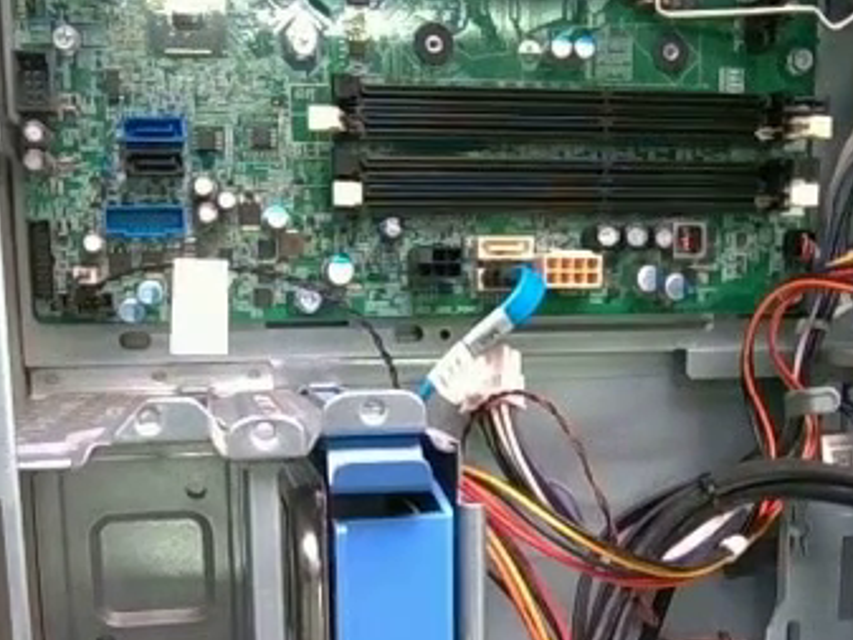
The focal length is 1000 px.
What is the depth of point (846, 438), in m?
0.30
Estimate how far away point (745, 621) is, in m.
0.36
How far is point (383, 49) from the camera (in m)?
0.29
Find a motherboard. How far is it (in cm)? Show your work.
Location: (370, 77)
Opposite edges: (12, 88), (814, 76)
Size in the image = sqrt((814 - 12)^2 + (88 - 76)^2) = 802 px
Real size: about 24.3 cm
Distance = focal length * real size / size in the image = 1000 * 24.3 / 802 = 30.3 cm
